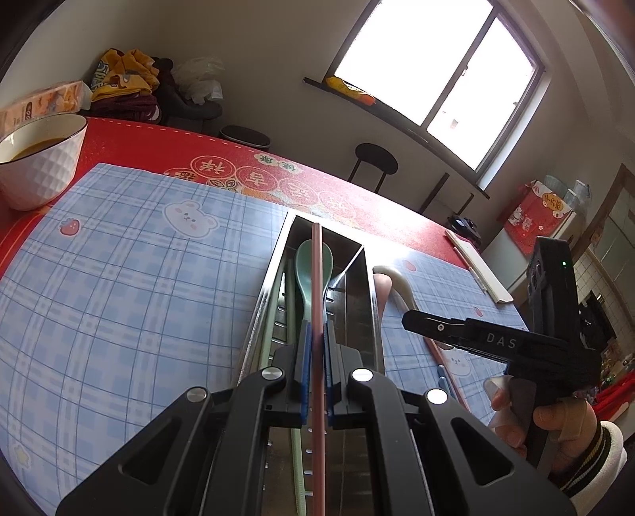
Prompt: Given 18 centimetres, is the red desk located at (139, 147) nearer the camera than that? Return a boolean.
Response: false

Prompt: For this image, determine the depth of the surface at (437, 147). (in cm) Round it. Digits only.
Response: 132

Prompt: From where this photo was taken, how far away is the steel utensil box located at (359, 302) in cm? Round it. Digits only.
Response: 22

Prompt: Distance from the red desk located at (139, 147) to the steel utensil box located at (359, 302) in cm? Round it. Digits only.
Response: 40

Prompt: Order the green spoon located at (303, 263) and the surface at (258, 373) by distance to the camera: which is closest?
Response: surface at (258, 373)

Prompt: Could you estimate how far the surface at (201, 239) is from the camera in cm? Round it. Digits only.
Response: 22

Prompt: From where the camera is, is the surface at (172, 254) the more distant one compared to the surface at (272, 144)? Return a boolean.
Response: false

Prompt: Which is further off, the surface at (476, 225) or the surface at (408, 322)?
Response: surface at (476, 225)

